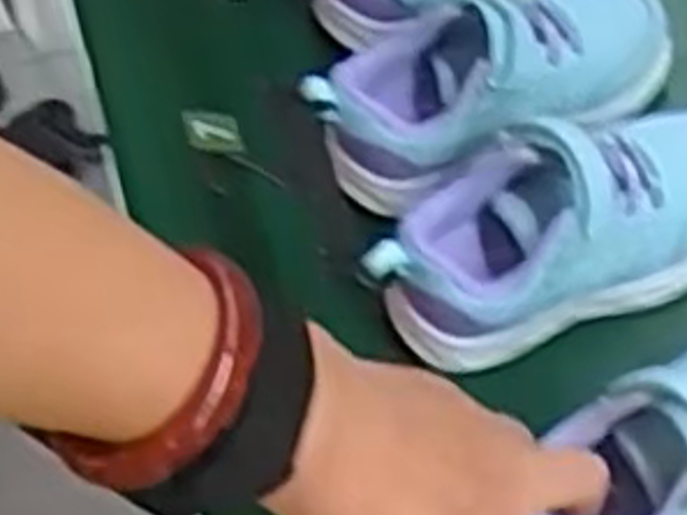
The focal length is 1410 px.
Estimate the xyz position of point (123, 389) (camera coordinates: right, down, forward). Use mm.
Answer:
(-53, 32, 363)

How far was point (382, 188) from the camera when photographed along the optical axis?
607mm

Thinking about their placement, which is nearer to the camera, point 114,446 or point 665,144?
point 114,446

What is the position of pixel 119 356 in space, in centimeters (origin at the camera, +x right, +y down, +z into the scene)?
(-5.3, 2.4, 35.7)

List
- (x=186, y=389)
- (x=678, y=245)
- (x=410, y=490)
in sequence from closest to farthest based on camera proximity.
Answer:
(x=186, y=389) → (x=410, y=490) → (x=678, y=245)

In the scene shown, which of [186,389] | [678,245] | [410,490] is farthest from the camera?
[678,245]

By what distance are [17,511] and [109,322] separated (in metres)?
0.206

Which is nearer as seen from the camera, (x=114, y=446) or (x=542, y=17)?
(x=114, y=446)

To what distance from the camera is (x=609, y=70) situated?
0.606 m

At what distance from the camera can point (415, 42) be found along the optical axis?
61.0 cm

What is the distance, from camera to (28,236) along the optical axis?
1.101 ft

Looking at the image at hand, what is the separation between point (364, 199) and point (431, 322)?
84mm

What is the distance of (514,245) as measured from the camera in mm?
563

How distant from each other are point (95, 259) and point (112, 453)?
6.7cm

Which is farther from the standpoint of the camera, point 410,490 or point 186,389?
point 410,490

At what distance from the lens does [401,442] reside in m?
0.439

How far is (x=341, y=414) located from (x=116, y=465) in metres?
0.065

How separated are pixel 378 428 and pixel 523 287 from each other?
0.137 m

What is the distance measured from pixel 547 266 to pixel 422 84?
123mm

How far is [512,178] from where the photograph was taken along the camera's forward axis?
1.886 ft

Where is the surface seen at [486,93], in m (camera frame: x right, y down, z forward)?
(0.059, -0.067, 0.573)

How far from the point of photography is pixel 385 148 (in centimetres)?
59.4

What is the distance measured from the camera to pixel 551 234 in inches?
21.23
